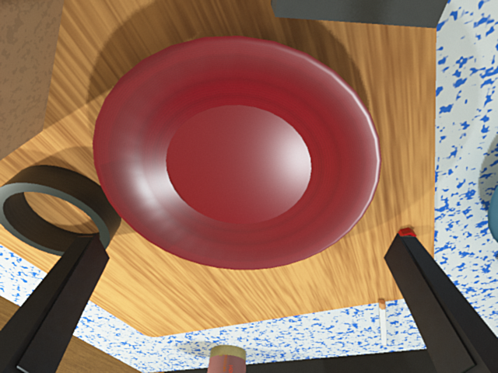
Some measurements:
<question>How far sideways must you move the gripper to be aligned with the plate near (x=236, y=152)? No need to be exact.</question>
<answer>Left by 8 millimetres</answer>
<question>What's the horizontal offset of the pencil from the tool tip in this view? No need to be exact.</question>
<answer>Right by 180 millimetres</answer>
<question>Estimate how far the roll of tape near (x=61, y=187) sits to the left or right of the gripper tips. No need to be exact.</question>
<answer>Left by 142 millimetres</answer>
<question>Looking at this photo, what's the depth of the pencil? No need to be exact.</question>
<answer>Approx. 344 millimetres</answer>
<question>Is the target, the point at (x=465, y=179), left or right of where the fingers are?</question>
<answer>Right</answer>
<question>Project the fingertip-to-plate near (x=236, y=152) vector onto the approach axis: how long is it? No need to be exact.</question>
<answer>Approx. 104 millimetres</answer>
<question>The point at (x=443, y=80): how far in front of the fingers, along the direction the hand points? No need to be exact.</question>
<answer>Approx. 104 millimetres</answer>
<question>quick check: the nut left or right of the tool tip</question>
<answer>Right</answer>
